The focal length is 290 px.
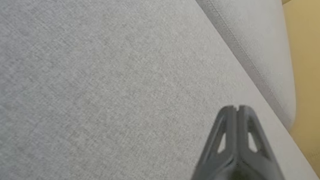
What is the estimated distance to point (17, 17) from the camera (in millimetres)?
189

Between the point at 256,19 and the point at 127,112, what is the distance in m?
0.579

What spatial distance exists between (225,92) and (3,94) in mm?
236

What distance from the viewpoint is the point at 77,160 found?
18.1cm

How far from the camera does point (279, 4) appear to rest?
116.2cm

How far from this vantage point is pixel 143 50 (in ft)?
0.853

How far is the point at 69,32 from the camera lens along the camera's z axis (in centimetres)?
21.1

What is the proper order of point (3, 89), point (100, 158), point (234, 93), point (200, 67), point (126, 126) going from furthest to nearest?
point (234, 93)
point (200, 67)
point (126, 126)
point (100, 158)
point (3, 89)

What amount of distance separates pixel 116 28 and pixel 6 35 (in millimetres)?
84

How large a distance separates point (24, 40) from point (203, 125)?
160 mm

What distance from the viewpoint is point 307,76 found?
0.938 m

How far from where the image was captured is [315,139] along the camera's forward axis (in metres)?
0.733

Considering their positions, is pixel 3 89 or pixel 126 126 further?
pixel 126 126

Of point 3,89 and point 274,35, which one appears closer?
point 3,89

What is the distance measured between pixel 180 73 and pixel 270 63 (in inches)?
18.80

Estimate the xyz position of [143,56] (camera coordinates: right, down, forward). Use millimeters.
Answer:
(-13, -28, 257)

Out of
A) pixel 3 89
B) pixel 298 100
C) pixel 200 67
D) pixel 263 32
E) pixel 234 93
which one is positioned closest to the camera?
pixel 3 89

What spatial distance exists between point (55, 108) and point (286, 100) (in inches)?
26.20

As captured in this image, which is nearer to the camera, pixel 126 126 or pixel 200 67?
pixel 126 126

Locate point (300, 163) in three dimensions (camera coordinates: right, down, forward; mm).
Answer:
(249, 135, 486)

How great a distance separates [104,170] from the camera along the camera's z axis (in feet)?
0.621

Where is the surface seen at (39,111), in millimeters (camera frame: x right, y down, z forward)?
(-63, 11, 176)

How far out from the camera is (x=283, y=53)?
0.838 m
